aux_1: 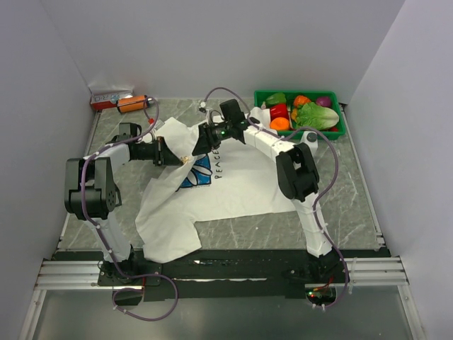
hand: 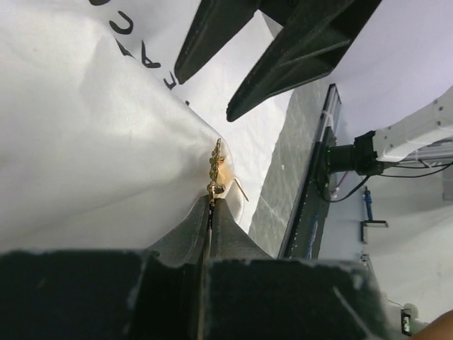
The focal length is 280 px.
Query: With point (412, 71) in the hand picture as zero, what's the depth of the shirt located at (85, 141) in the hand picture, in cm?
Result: around -57.4 cm
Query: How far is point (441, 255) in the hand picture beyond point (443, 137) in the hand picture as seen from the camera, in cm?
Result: around 65.6 cm
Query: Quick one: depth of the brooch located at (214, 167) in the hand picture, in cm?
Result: around 13.9 cm
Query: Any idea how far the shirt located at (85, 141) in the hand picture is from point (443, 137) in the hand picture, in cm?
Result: around 51.3 cm
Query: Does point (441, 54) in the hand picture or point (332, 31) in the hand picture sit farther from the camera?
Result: point (441, 54) in the hand picture
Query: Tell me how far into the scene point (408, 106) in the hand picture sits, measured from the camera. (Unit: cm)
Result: around 80.4 cm
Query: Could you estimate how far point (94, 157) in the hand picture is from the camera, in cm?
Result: around 16.2 cm
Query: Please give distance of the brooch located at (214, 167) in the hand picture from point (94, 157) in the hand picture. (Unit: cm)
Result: around 7.6 cm
